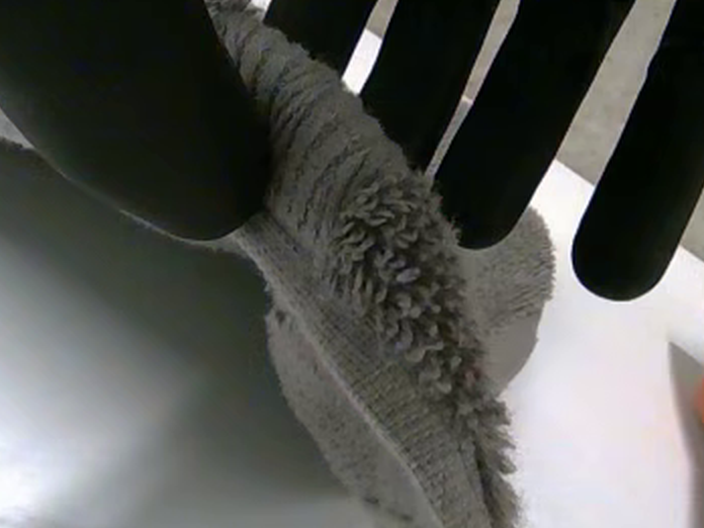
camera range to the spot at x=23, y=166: 270 millimeters
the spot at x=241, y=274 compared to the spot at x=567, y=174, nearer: The spot at x=241, y=274
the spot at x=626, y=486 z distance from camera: 308 millimeters
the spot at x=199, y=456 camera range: 216 millimeters
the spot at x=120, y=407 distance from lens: 216 millimeters
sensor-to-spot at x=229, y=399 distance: 235 millimeters
